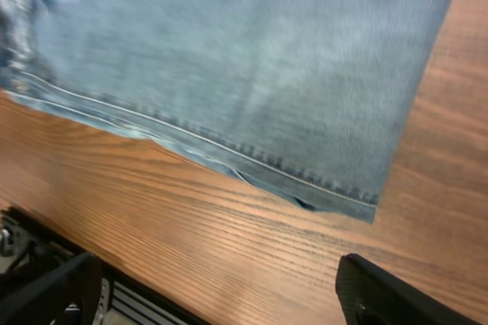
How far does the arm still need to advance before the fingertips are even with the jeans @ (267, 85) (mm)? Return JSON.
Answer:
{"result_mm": 216}
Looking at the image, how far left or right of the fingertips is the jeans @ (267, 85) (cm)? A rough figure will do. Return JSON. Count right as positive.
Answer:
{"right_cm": 4}
